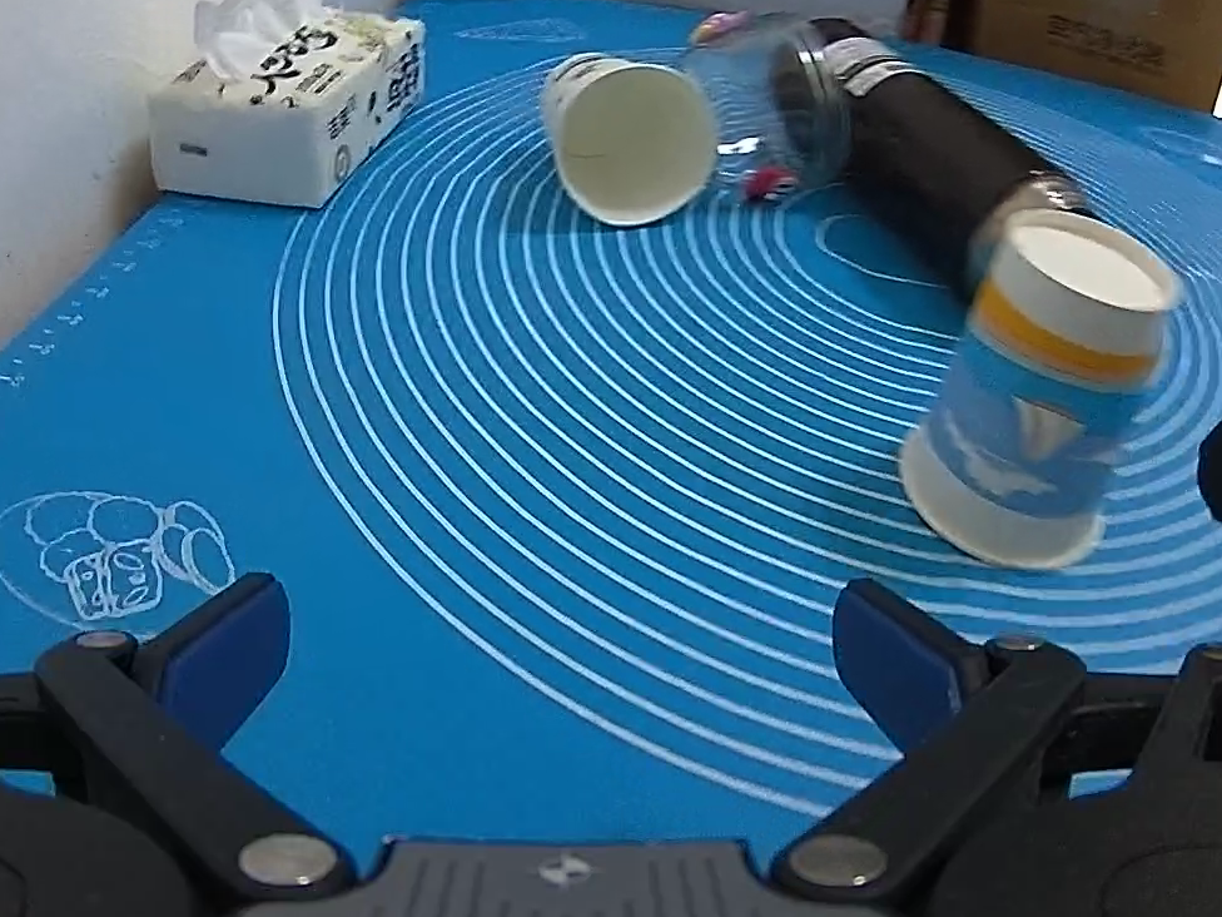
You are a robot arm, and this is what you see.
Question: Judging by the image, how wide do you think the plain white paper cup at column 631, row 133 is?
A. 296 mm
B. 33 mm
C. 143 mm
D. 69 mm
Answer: D

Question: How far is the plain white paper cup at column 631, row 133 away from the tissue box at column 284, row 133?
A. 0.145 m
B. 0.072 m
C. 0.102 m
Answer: A

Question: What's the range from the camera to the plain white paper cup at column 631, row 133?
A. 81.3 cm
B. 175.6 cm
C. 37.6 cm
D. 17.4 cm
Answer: C

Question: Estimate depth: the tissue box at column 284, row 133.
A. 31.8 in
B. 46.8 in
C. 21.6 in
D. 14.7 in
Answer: D

